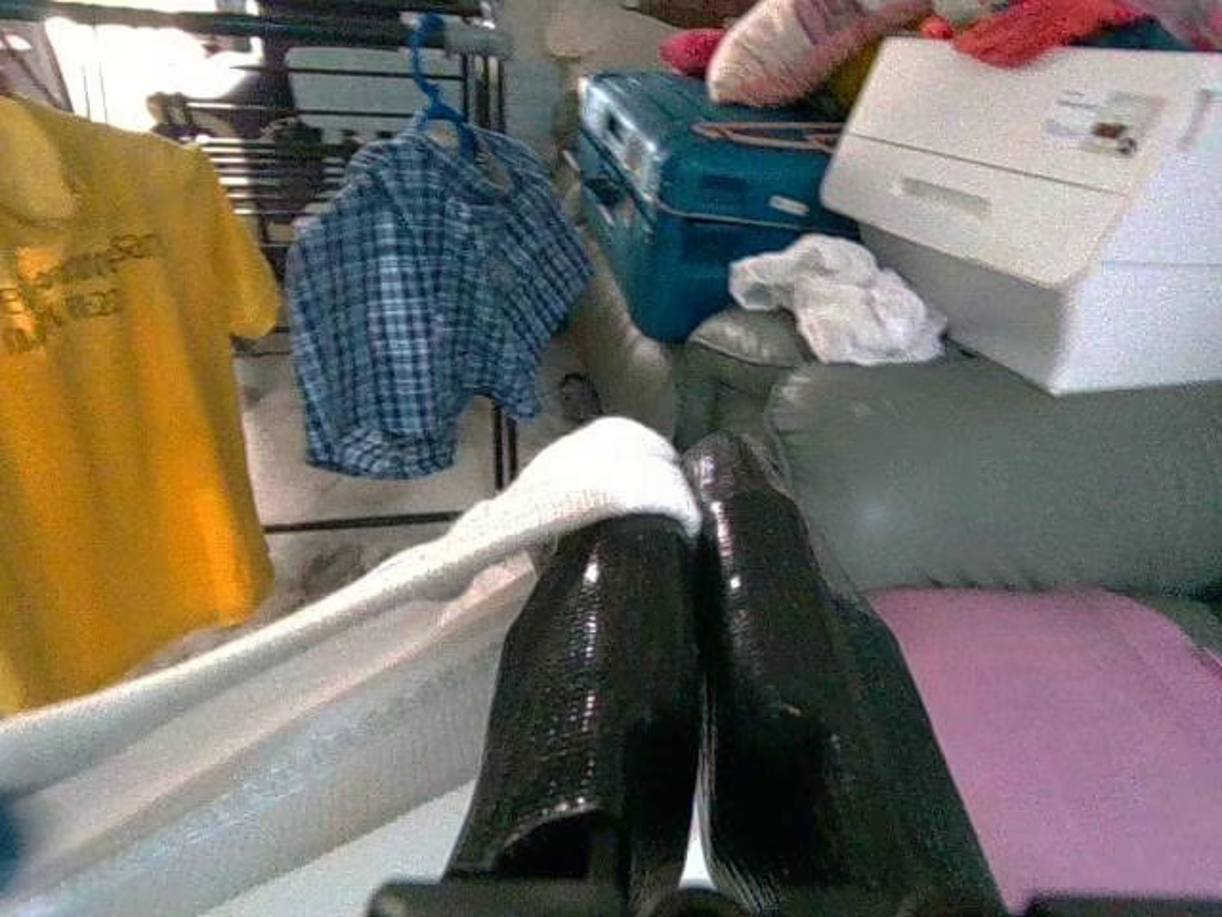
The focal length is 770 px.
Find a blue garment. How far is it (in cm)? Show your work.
Pixel: (440, 272)
Edges: (360, 475), (488, 133)
Size in pixels = √((488 - 360)² + (475 - 133)²) = 365 px
Actual size ≈ 37.1 cm
Depth = focal length · actual size / size in pixels = 770 · 37.1 / 365 = 78.3 cm
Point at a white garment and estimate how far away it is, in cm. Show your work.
Pixel: (860, 314)
Edges: (769, 253), (925, 360)
Size in pixels = √((925 - 769)² + (360 - 253)²) = 189 px
Actual size ≈ 19.9 cm
Depth = focal length · actual size / size in pixels = 770 · 19.9 / 189 = 81.1 cm
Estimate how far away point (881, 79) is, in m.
0.870
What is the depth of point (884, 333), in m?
0.767
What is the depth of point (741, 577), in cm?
6.7
